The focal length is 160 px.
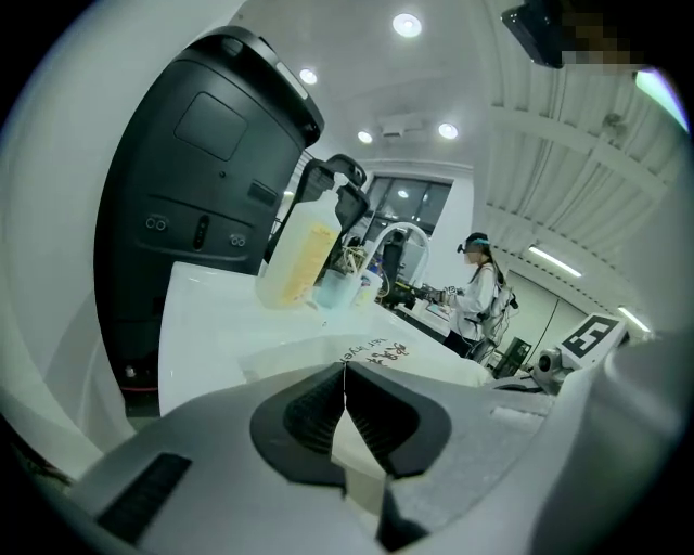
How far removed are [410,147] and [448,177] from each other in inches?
59.47

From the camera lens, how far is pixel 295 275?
1.006ft

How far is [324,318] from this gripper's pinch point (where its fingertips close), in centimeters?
31.6

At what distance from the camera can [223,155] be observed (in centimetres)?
27.8

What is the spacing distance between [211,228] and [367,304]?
52.1 centimetres

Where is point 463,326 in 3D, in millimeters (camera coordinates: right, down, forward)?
(839, 342, 998)

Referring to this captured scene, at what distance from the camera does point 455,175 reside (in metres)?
3.94

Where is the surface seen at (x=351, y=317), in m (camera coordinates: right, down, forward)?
(0.018, 0.123, 0.517)

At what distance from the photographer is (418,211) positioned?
16.076 ft

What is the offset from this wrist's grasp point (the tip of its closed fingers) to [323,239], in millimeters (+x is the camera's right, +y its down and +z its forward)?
(-51, -131, 199)

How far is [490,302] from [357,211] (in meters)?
1.17

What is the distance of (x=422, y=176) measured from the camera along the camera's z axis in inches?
182.81

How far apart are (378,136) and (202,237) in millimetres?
6122

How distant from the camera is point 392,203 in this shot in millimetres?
5470

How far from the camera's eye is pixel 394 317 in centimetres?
65.7

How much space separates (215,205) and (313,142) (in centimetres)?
40.6

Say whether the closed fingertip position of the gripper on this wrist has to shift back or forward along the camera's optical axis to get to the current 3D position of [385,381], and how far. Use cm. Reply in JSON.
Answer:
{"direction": "back", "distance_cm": 3.4}

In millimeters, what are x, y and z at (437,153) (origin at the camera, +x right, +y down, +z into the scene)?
(2724, -3760, 3785)

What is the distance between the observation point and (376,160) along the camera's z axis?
5.16 meters

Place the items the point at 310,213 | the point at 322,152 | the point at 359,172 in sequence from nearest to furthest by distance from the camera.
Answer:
the point at 310,213, the point at 359,172, the point at 322,152

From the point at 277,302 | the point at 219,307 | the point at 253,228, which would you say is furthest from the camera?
the point at 253,228

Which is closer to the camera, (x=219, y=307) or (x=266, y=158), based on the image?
(x=219, y=307)

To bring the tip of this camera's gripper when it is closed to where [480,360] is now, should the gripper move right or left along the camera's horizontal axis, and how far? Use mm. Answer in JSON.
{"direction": "right", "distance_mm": 959}

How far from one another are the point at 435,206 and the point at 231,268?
5716mm

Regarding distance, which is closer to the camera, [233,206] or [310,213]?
[310,213]

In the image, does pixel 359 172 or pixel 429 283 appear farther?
pixel 429 283

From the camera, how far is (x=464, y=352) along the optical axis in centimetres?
94.8
